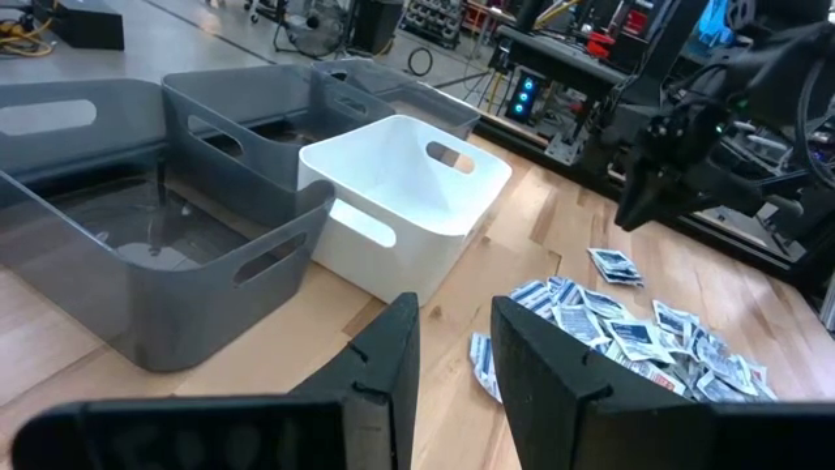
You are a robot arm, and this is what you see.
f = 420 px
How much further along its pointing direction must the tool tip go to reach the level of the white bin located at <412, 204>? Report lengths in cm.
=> Approx. 36.5 cm.
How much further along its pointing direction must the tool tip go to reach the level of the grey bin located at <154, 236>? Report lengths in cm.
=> Approx. 21.8 cm.
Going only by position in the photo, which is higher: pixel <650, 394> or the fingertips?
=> The fingertips.
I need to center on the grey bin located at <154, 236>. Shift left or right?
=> Left.
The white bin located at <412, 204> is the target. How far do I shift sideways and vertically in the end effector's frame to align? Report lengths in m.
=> Left 0.021 m, down 0.075 m.
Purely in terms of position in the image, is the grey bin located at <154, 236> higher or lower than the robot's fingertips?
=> Higher.
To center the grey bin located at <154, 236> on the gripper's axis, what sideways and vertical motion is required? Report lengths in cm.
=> Left 22.4 cm, down 6.1 cm.
